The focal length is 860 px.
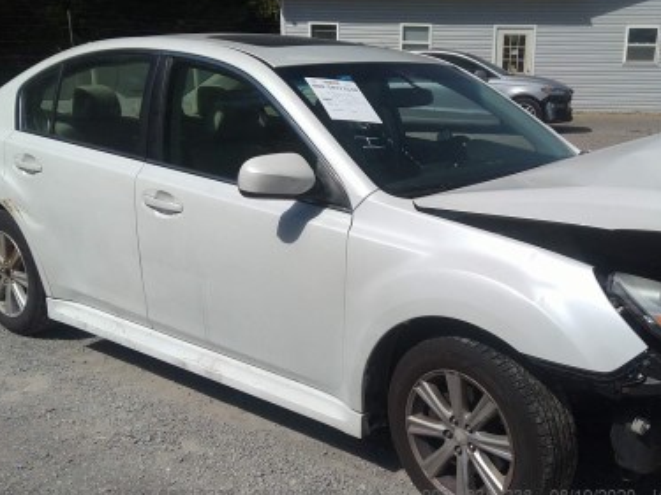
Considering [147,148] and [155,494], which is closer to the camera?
[155,494]

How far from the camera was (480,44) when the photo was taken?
79.5 ft

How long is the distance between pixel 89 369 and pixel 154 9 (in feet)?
86.8

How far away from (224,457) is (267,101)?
5.07 feet

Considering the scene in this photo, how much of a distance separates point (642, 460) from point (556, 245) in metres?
0.78

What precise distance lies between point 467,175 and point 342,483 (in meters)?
1.40

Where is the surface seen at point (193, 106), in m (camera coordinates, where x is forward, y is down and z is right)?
(4.09, -0.65, -0.63)

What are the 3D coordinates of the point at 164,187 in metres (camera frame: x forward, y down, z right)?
(3.95, -0.27, -0.74)

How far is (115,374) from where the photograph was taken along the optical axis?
4.69m

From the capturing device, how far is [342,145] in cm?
349

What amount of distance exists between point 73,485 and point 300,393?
99 centimetres

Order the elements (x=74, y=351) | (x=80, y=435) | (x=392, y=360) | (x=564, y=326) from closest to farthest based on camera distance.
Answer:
1. (x=564, y=326)
2. (x=392, y=360)
3. (x=80, y=435)
4. (x=74, y=351)

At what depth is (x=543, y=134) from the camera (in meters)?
4.39

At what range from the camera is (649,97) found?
23224mm

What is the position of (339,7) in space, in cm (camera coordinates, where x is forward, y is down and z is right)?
(2531, -697, 29)

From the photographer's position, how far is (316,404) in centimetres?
350

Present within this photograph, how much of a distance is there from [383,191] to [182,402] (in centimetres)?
168

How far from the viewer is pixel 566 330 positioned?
2.68 m

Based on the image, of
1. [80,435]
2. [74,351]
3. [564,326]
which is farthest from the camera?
[74,351]

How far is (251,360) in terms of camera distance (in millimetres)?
3759

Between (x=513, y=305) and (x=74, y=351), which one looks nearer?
(x=513, y=305)

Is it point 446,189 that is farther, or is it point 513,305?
point 446,189

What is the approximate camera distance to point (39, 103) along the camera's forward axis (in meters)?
4.93
